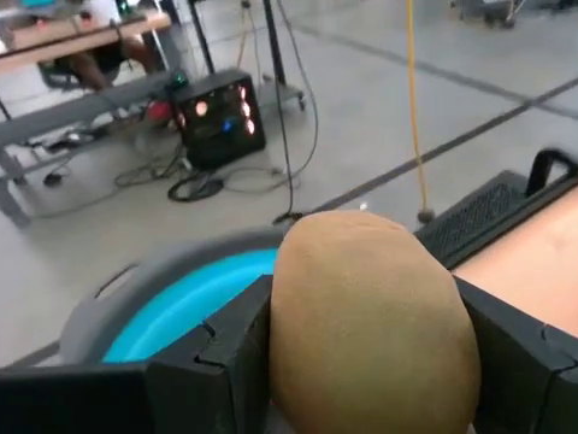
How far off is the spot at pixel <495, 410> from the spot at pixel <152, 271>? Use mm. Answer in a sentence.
The direct distance between the spot at pixel <152, 271> and the spot at pixel <495, 410> works out to 231 mm.
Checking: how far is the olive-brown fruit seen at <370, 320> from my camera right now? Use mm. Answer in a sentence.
From where the picture was taken, the olive-brown fruit seen at <370, 320> is about 74 mm away.
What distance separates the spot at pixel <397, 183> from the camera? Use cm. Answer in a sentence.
In camera coordinates, the spot at pixel <397, 183> has a depth of 207.1 cm.
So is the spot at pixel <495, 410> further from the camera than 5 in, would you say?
no
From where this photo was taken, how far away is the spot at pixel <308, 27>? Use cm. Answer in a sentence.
From where the picture was taken, the spot at pixel <308, 27> is about 472.2 cm away.
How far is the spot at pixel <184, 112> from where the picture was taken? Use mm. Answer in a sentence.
The spot at pixel <184, 112> sits 2288 mm from the camera.
